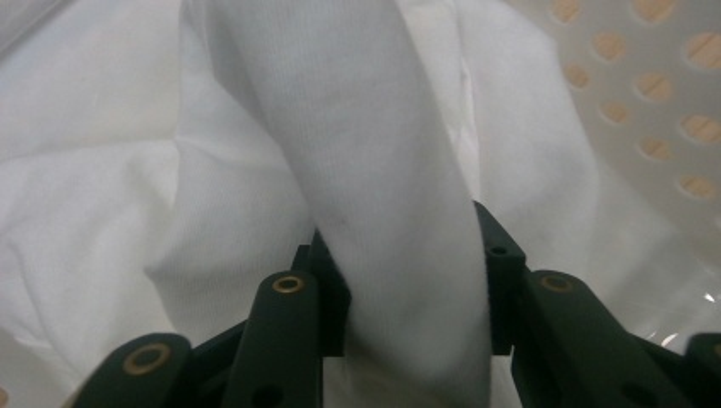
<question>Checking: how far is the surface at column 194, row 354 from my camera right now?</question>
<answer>2.4 in</answer>
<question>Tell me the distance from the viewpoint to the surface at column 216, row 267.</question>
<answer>4.0 in</answer>
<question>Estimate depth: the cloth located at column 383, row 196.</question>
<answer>2.8 in</answer>
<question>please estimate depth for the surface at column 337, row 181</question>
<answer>2.8 in</answer>
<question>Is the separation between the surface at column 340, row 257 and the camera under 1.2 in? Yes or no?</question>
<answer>No</answer>
